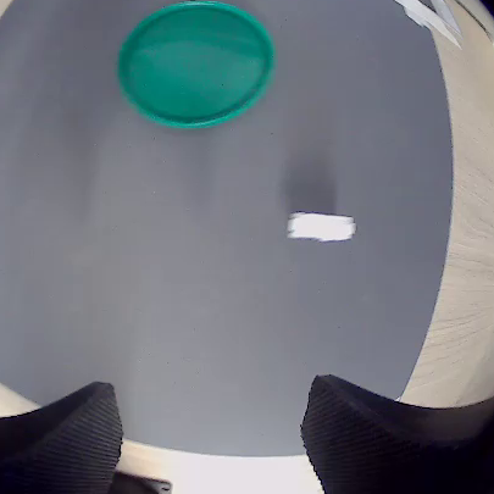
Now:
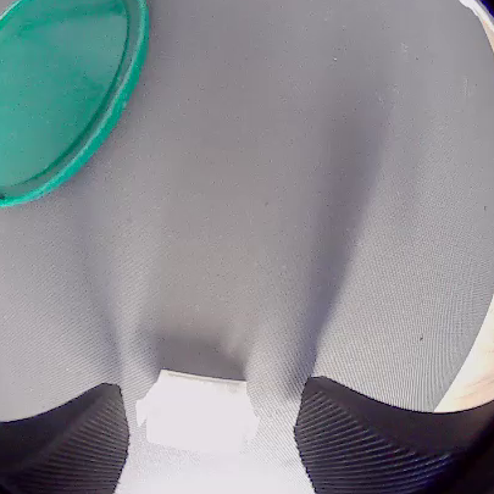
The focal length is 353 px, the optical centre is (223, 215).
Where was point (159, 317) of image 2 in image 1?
[284, 183]
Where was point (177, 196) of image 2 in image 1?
[288, 126]
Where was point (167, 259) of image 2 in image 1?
[287, 153]
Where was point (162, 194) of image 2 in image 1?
[281, 125]
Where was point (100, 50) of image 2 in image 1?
[239, 60]
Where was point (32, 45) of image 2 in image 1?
[186, 48]
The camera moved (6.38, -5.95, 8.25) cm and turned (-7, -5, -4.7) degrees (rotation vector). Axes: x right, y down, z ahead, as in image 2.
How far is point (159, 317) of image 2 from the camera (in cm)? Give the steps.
In image 1: (284, 183)
Lens distortion: too large to triangulate
Depth by eye ≈ 8.3 cm
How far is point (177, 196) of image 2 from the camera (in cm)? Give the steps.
In image 1: (288, 126)
Lens distortion: too large to triangulate
Depth by eye ≈ 8.1 cm
